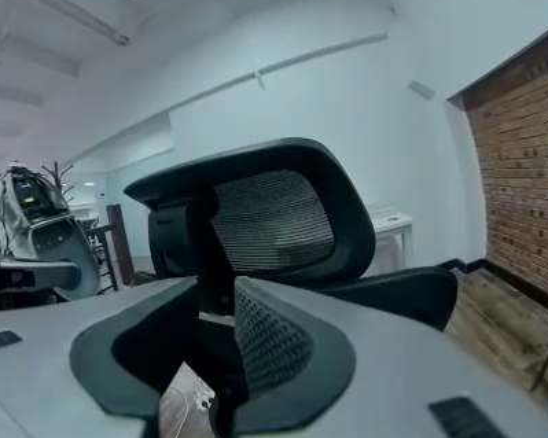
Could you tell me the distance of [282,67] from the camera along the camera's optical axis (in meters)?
1.60

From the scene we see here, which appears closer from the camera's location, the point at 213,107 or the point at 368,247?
the point at 368,247

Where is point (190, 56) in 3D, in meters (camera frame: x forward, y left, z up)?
(1.626, 0.804, 1.698)

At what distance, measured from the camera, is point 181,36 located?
157.3cm

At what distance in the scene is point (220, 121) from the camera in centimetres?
177.3

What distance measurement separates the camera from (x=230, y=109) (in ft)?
5.70

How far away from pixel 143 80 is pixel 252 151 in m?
2.63

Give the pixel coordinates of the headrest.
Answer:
(276, 219)

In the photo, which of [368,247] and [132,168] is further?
[132,168]

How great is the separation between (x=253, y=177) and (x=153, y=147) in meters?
4.16

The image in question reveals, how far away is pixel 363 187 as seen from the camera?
5.743 feet

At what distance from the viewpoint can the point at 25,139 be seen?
219.4cm

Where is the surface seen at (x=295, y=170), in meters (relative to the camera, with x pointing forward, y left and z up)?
(0.196, -0.022, 0.045)

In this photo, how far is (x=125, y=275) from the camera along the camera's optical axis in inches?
92.65

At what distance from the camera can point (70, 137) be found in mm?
2051

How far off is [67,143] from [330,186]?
12.819 feet

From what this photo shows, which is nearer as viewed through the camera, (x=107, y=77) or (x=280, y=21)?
(x=280, y=21)

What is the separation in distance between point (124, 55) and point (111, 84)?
0.44 m
